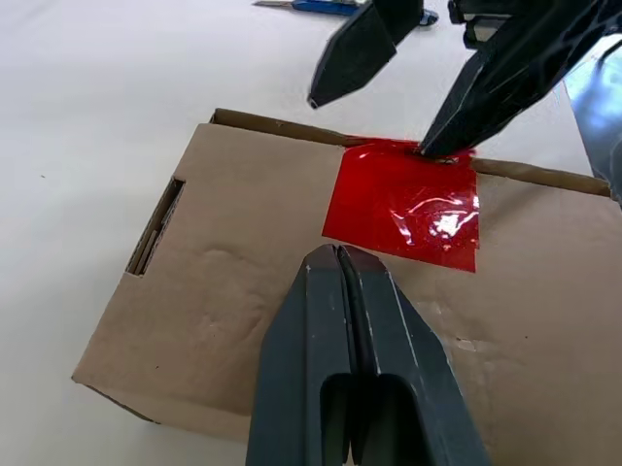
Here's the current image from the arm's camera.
### Locate the red tape with one point. (Use missing if it's out of view.)
(407, 204)

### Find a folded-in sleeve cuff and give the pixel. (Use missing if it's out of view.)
missing

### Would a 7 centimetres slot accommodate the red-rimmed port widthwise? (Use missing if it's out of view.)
missing

